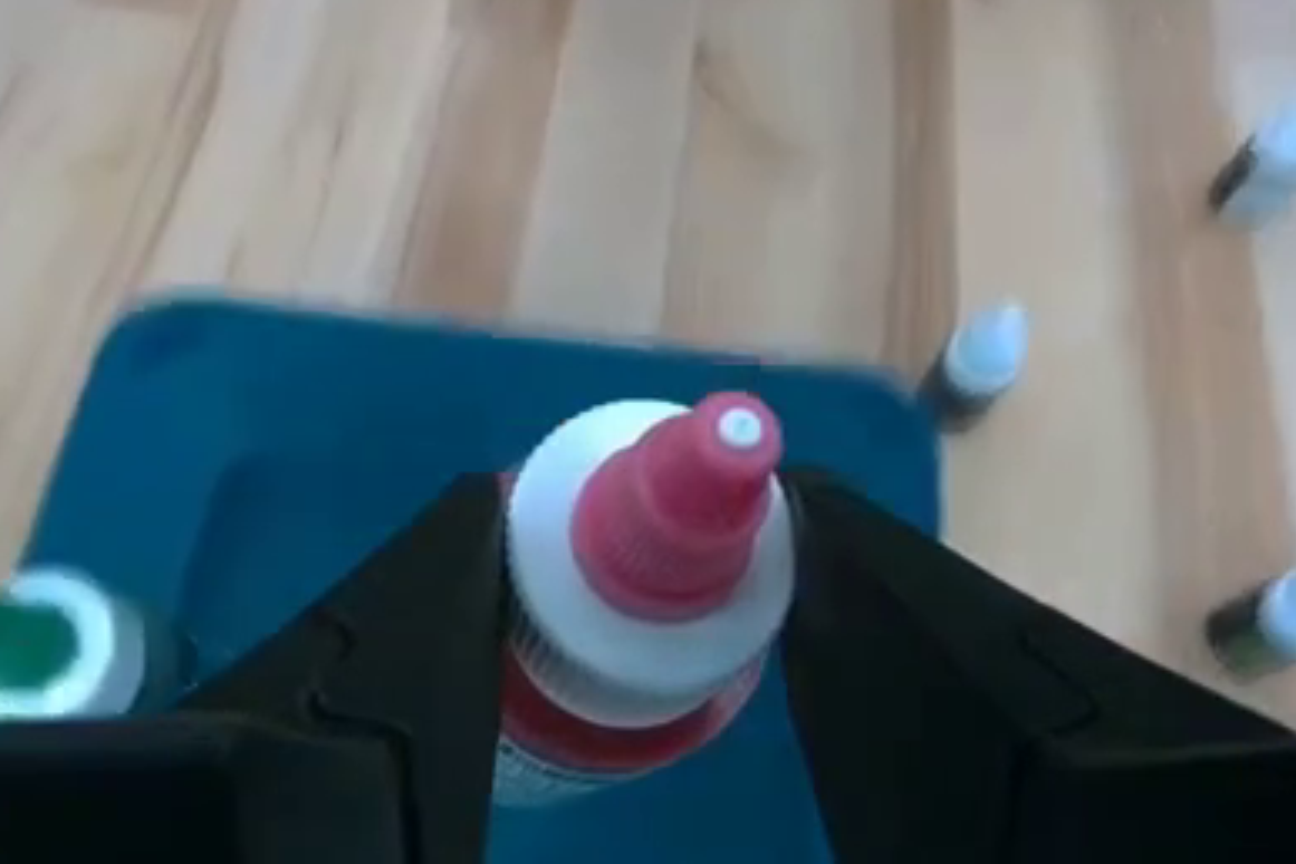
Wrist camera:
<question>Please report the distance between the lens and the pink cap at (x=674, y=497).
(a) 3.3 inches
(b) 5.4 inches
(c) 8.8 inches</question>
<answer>(a)</answer>
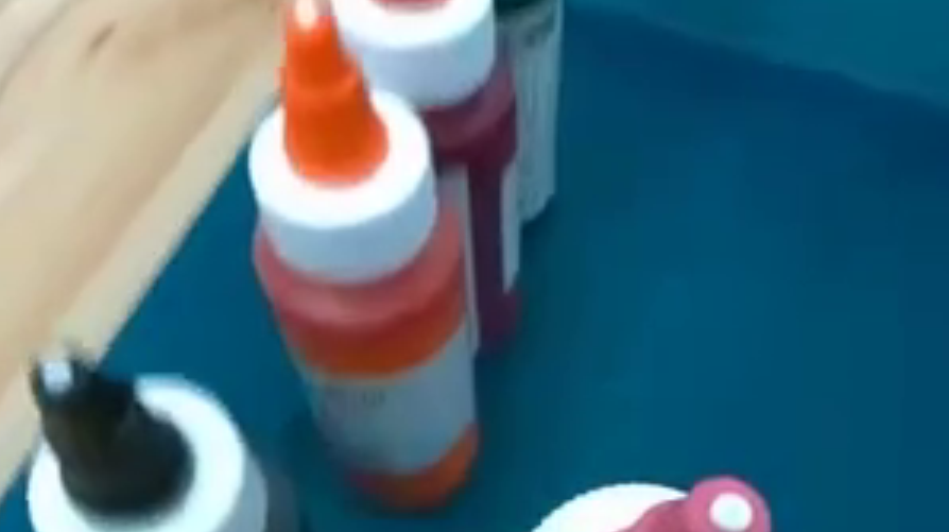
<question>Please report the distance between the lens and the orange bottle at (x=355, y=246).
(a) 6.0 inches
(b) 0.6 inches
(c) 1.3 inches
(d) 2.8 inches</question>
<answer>(a)</answer>
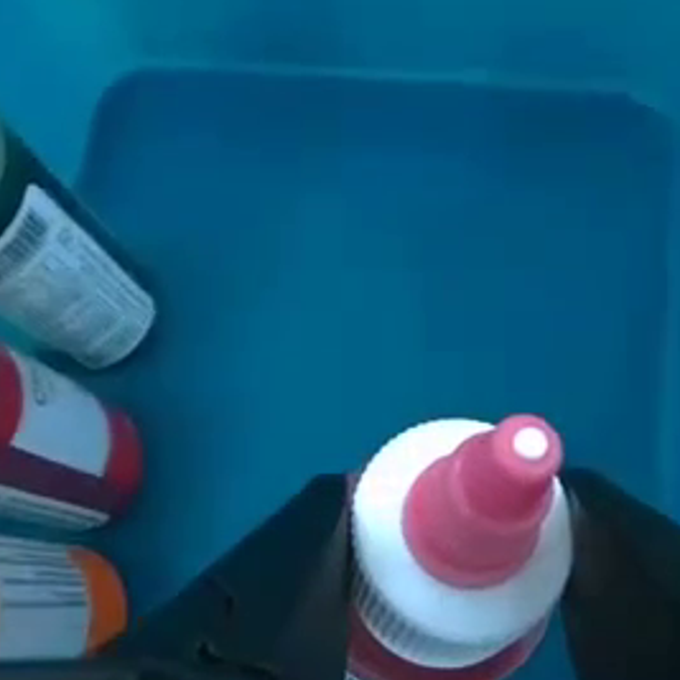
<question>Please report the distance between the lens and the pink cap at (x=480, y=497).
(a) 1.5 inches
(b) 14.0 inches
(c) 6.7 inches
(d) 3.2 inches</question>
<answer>(d)</answer>
